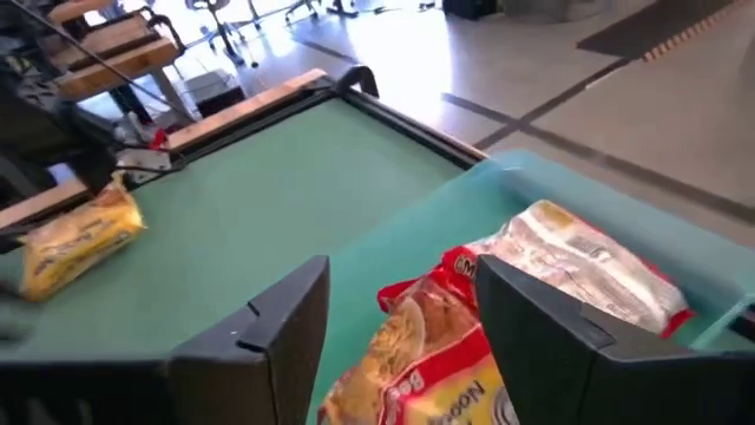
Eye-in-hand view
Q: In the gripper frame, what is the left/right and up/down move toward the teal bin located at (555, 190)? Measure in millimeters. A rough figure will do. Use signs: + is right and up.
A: +143, -42
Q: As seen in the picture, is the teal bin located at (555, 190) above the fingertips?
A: yes
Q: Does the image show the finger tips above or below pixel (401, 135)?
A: below
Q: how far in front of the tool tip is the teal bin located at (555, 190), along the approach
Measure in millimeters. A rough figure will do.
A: 221
